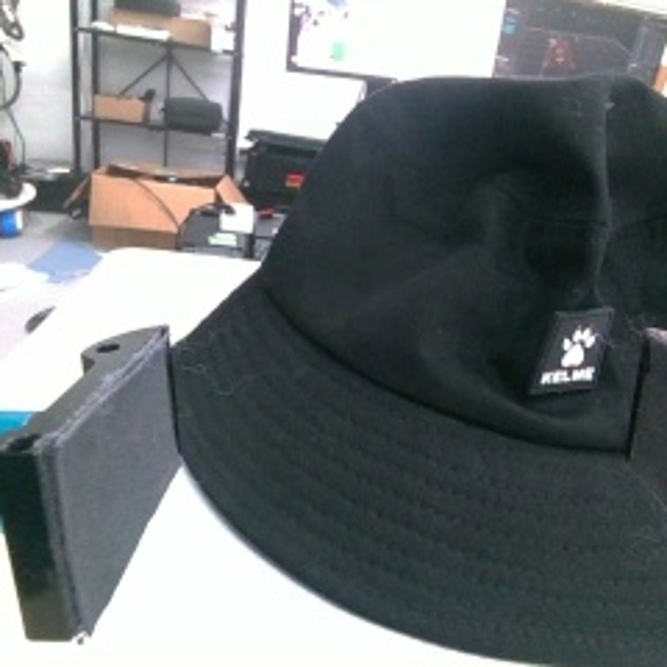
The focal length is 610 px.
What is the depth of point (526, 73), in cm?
188.9
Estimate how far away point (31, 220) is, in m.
2.746
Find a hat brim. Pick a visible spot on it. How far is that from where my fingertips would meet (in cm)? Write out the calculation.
Where the fingertips would meet: pixel (396, 373), depth ≈ 11.4 cm
Hat brim: pixel (498, 543), depth ≈ 19.2 cm
Forward = object depth − fingertip depth = 19.2 − 11.4 = 7.8 cm
Right of the fingertips ≈ 4.0 cm
Down from the fingertips ≈ 6.0 cm
Distance = √(forward² + right² + down²) = √(7.8² + 4.0² + 6.0²) = 10.6 cm
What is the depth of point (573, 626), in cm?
17.7
